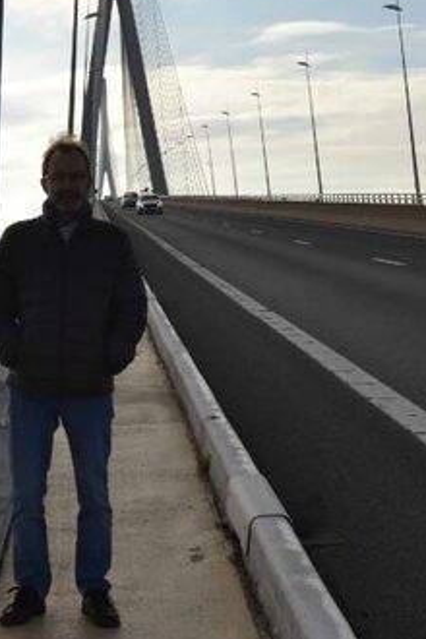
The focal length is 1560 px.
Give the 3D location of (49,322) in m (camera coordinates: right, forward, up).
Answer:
(-0.58, 5.54, -0.01)

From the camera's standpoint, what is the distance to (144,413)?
10576 mm

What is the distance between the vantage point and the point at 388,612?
5469 millimetres

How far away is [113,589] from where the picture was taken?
583cm

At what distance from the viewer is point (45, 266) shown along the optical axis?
18.2 feet

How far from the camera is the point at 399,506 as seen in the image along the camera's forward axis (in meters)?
7.31

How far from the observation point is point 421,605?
5.56m

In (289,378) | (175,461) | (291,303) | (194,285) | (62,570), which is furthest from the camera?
(194,285)

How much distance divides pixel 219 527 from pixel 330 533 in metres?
0.48

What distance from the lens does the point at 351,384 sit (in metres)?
11.8

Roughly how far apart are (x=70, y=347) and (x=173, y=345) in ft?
25.0

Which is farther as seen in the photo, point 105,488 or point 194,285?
point 194,285

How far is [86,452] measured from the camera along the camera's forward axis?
5.63 m

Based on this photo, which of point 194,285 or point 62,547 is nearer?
point 62,547

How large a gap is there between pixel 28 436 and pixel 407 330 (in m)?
10.6

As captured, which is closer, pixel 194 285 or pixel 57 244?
pixel 57 244

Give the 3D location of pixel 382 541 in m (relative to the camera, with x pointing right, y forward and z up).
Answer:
(0.72, 6.61, -0.94)

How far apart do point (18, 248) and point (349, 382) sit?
21.6ft

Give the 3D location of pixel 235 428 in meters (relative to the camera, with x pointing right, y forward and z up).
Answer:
(0.14, 9.76, -0.68)

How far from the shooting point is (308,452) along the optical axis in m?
8.92

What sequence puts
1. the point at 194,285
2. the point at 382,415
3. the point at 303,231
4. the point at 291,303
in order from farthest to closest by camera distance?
the point at 303,231
the point at 194,285
the point at 291,303
the point at 382,415

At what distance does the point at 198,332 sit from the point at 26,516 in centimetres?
1112

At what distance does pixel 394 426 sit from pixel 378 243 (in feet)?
97.1
